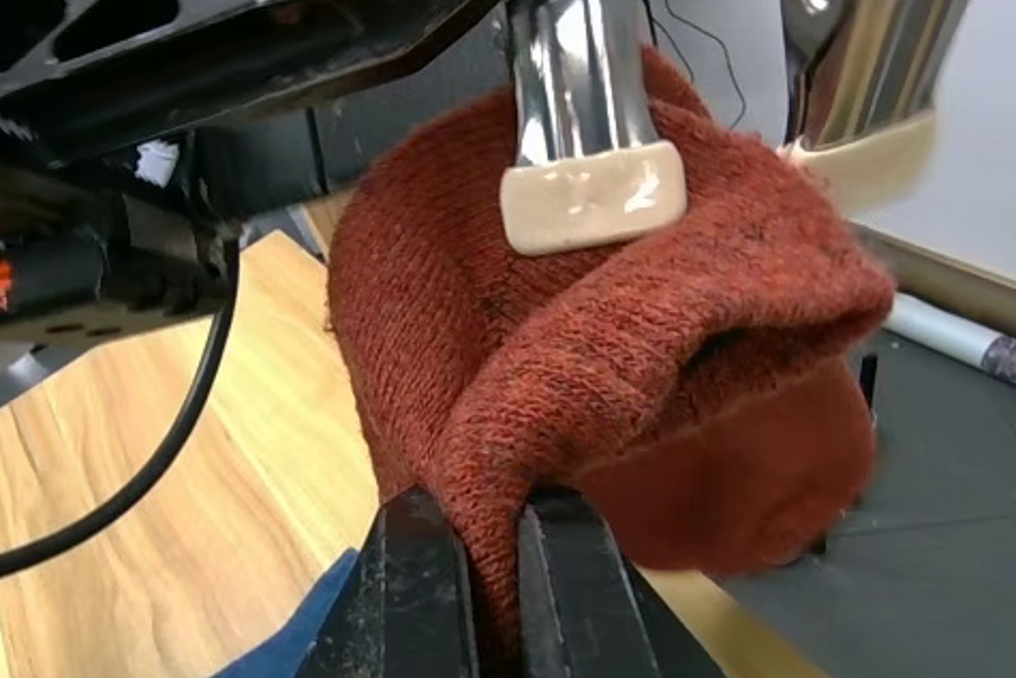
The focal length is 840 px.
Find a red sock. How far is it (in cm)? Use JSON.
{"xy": [617, 364], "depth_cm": 8.4}
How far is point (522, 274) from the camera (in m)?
0.101
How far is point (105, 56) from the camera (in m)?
0.084
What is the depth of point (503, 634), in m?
0.076
